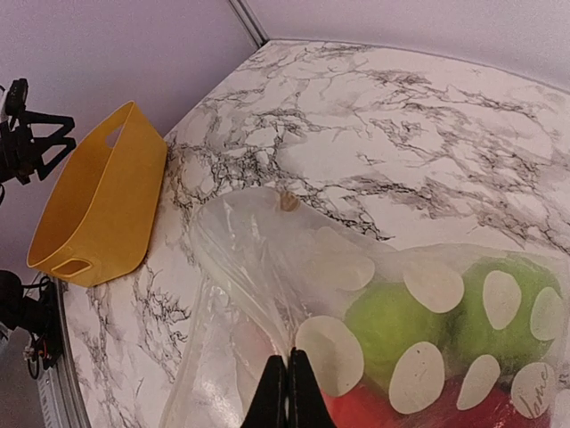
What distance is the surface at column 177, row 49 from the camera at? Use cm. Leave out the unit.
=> 60.4
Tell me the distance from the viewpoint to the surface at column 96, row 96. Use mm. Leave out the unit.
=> 540
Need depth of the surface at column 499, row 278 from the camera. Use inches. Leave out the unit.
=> 7.3
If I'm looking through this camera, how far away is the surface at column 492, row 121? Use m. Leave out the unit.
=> 0.266
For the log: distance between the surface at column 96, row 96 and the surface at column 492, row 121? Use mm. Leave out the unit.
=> 689
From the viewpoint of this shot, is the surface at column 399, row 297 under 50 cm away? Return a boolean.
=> True
